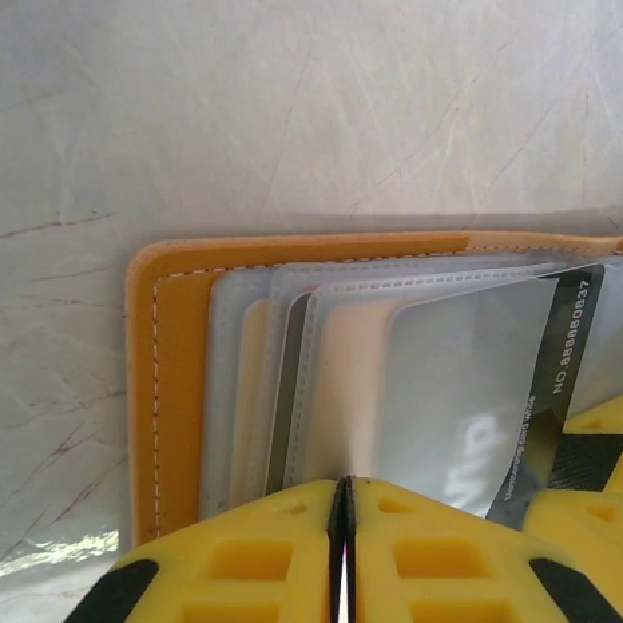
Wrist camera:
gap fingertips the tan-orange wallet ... 5.2 cm
